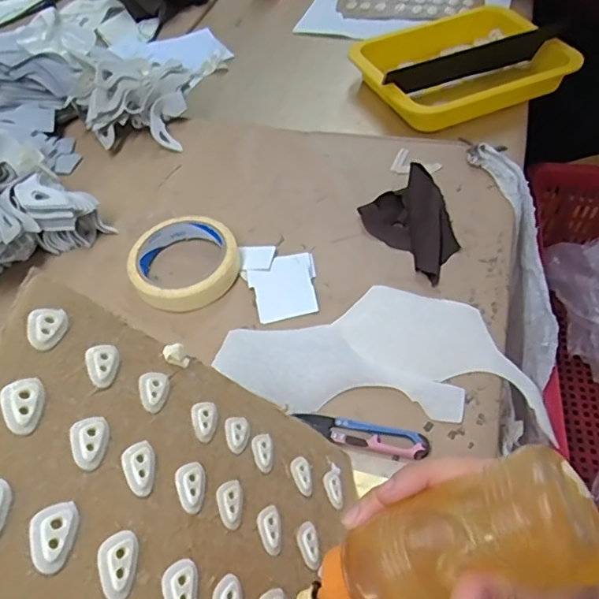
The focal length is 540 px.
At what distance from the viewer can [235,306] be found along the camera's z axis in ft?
1.554

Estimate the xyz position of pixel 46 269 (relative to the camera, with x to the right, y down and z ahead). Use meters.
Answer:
(-0.239, -0.028, 0.510)

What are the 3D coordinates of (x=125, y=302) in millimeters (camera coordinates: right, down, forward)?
(-155, 2, 482)

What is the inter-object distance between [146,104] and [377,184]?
27.8 cm

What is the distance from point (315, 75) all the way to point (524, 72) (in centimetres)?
28.5

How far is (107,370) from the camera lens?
0.258 meters

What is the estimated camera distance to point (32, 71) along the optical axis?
619 mm

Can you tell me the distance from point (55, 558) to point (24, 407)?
2.32 inches

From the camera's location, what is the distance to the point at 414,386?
1.361ft

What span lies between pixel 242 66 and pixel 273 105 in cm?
12.1

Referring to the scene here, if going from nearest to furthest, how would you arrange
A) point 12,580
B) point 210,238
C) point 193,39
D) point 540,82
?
point 12,580
point 210,238
point 540,82
point 193,39

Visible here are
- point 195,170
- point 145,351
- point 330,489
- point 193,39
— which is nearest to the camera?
point 145,351

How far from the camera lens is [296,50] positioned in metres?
0.800

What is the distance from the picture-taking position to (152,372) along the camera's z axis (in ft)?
0.920

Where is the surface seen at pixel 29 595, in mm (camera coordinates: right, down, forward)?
(-89, 98, 179)

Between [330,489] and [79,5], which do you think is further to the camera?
[79,5]

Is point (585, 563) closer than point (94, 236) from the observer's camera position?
Yes

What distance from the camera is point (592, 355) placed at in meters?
0.804

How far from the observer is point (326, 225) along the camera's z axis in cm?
52.9

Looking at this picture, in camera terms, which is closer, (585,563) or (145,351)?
(585,563)

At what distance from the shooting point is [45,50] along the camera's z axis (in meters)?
0.617

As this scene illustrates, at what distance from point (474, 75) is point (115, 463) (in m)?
0.669

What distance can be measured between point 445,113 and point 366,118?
4.04 inches
